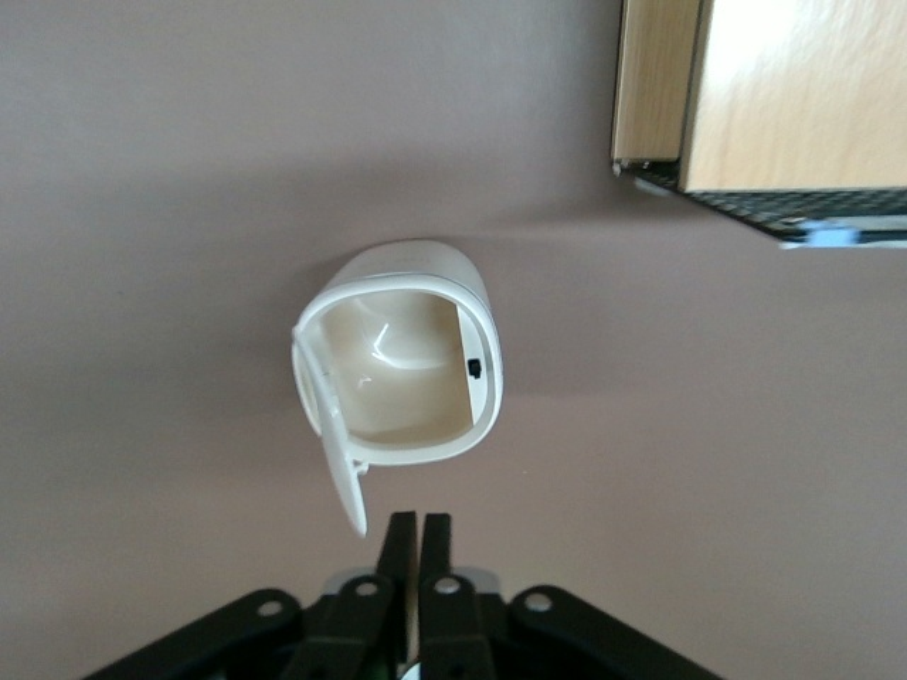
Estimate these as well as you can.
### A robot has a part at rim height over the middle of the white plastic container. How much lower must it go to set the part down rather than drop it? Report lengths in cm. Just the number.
14

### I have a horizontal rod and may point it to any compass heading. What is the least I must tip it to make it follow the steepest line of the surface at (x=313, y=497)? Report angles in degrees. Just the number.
0

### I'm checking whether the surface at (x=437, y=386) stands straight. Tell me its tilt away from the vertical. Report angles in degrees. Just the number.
4

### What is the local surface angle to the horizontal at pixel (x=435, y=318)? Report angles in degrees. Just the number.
9

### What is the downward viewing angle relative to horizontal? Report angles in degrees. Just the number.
67

